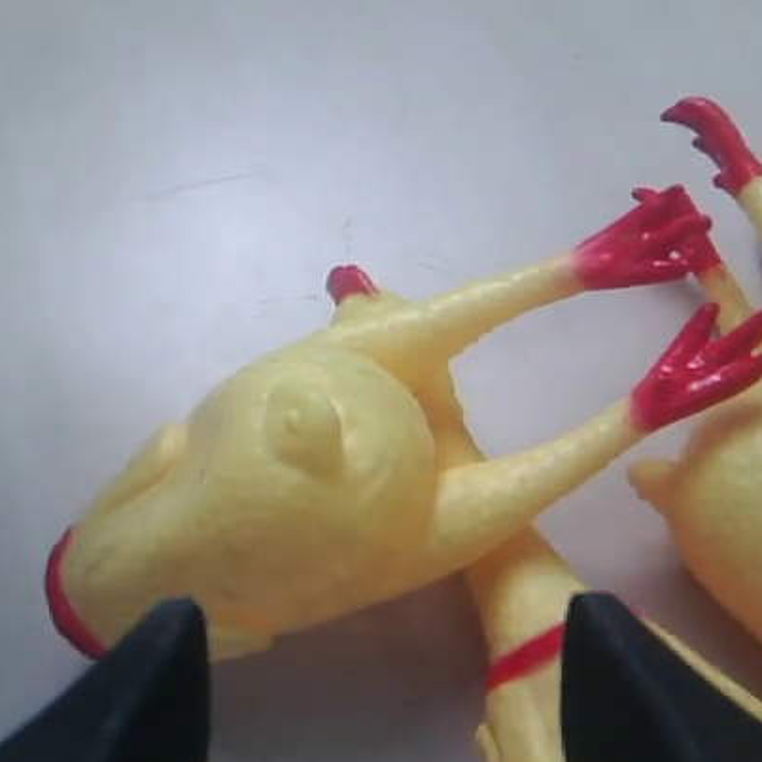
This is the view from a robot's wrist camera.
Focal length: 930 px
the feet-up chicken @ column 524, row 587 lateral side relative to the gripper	right
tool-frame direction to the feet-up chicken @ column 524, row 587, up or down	down
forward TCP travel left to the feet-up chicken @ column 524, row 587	5.9 in
